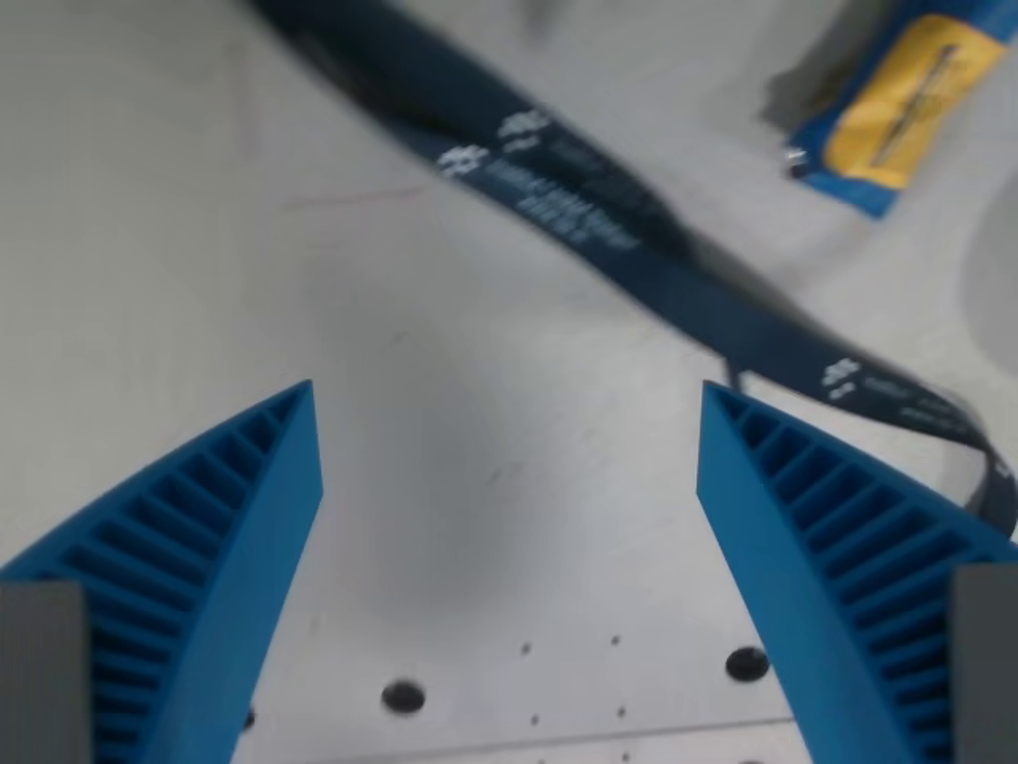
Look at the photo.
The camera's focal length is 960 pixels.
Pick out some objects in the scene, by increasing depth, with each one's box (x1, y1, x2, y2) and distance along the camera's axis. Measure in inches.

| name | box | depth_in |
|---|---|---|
| blue and yellow package | [789, 0, 1018, 216] | 10.9 |
| dark blue lanyard | [254, 0, 1018, 535] | 11.5 |

